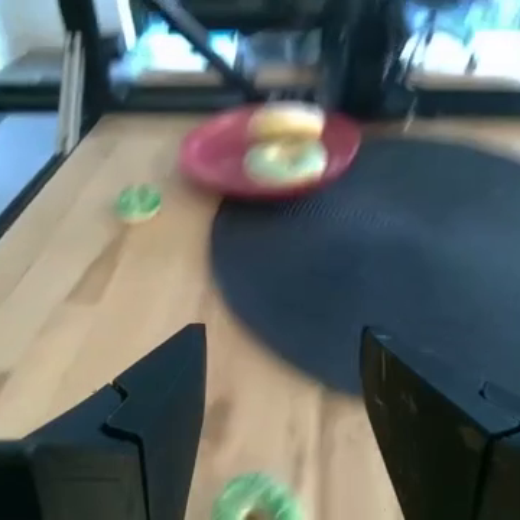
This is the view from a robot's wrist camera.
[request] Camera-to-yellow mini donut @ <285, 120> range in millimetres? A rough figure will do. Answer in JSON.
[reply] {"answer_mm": 495}
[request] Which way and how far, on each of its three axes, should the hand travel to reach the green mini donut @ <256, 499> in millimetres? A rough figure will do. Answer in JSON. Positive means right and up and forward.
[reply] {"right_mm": -3, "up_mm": -158, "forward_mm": 101}
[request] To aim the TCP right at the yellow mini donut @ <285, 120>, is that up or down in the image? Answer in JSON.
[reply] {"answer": "up"}
